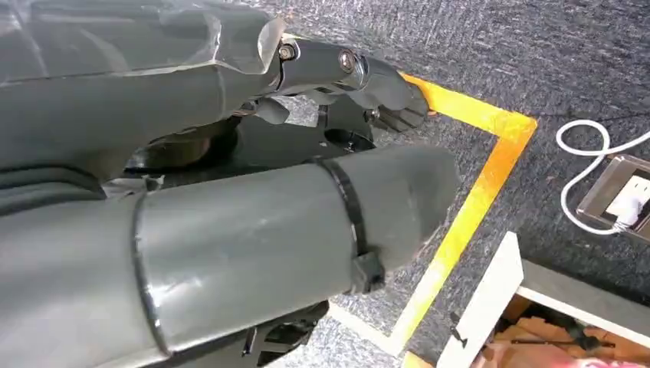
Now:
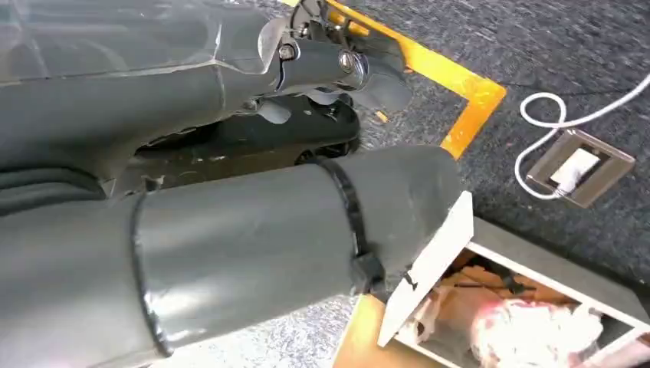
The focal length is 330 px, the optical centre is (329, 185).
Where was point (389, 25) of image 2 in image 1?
[408, 72]
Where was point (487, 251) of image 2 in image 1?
[542, 296]
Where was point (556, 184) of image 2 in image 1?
[614, 217]
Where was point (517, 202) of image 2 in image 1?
[570, 241]
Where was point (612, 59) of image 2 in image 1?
[648, 79]
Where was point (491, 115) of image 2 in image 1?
[525, 148]
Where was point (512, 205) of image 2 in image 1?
[565, 244]
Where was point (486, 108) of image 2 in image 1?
[518, 142]
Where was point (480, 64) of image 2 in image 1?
[506, 99]
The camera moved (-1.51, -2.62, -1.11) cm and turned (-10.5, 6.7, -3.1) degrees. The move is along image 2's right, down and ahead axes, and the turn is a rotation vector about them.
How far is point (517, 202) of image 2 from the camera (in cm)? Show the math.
Match in image 1: (570, 241)
Lens distortion: small
Corrected for the turn = (570, 241) rotated by (10.5, -6.7, 3.1) degrees = (511, 189)
Disparity in y = 189 - 202 = -13 px
Pixels from centre = 189 - 185 = 4 px
Depth = (focal length * move down - pixels from centre * move ahead) / disparity = (330 * (-2.62) - 4 * (-1.11)) / (-13) = (-864.6 - (-4.44)) / (-13) = -860.16 / (-13) = 66.2 cm
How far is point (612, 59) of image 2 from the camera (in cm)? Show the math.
Match in image 1: (648, 79)
Lens distortion: small
Corrected for the turn = (648, 79) rotated by (10.5, -6.7, 3.1) degrees = (606, 39)
Disparity in y = 39 - 59 = -20 px
Pixels from centre = 39 - 185 = -146 px
Depth = (focal length * move down - pixels from centre * move ahead) / disparity = (330 * (-2.62) - (-146) * (-1.11)) / (-20) = (-864.6 - 162.06) / (-20) = -1026.66 / (-20) = 51.3 cm
